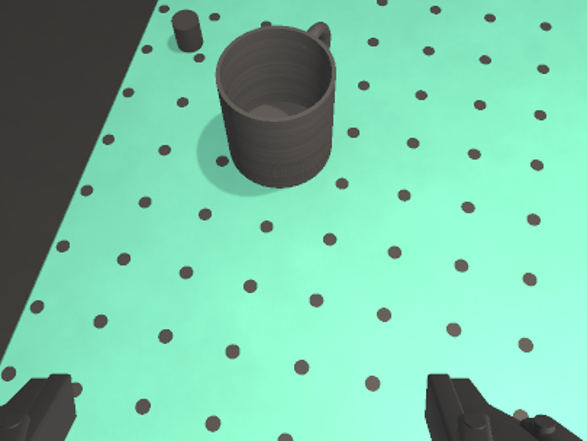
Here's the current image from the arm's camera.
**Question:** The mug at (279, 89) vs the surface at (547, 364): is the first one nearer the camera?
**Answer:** No.

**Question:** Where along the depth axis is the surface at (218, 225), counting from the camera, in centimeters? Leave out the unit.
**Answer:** 49.2

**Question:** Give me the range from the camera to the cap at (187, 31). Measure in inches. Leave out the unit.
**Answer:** 21.3

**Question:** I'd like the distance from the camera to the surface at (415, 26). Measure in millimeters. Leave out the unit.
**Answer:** 574

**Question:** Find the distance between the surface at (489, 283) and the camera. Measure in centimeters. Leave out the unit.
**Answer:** 46.8

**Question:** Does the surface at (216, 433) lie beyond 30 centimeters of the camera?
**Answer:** Yes.

